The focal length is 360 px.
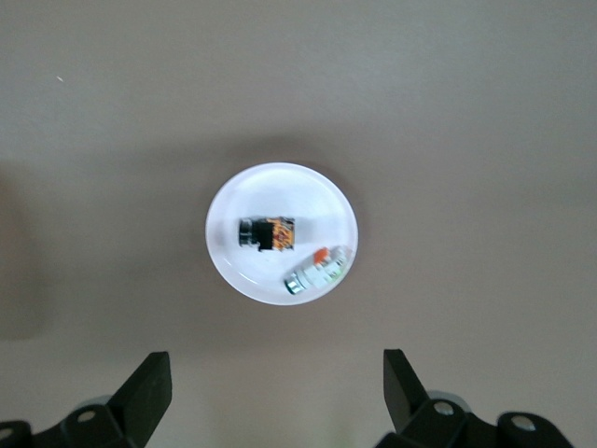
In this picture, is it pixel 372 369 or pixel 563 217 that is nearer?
pixel 563 217

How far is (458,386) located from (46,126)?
0.648m

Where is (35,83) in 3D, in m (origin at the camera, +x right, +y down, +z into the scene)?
(-0.303, -0.163, 0.410)

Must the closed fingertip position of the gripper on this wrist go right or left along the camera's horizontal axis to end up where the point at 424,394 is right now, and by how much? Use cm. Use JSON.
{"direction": "right", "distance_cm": 5.1}

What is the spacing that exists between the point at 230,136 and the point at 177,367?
1.131ft

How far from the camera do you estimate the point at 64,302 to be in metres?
0.501

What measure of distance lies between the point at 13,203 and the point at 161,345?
26.8 cm

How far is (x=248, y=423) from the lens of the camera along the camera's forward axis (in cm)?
55.8

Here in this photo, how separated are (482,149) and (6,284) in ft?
2.119

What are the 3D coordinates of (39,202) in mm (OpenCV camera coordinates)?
(-332, -30, 455)

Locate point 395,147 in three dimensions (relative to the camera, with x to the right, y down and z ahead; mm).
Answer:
(110, -90, 420)

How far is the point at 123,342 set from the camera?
51.8 cm

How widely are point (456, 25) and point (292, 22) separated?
17.4 centimetres

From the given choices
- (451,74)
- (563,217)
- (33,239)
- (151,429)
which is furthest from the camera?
(33,239)

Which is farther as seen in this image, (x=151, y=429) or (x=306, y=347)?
(x=306, y=347)

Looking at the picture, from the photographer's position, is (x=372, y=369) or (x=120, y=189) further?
(x=372, y=369)

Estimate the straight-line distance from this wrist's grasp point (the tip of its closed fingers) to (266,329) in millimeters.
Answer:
353

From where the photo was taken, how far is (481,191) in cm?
43.2

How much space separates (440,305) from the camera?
48.3 centimetres

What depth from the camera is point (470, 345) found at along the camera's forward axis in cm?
50.1

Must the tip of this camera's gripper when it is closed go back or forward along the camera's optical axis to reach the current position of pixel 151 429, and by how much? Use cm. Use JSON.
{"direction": "back", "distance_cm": 3.3}

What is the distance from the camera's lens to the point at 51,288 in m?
0.494

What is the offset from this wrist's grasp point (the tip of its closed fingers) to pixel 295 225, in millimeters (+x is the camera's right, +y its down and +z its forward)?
(4, -60, 287)

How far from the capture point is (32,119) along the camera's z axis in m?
0.423

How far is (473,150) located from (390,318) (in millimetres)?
240

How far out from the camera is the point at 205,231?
0.460 meters

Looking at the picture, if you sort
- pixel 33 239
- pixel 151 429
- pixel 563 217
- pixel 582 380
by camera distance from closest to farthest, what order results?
1. pixel 151 429
2. pixel 563 217
3. pixel 33 239
4. pixel 582 380
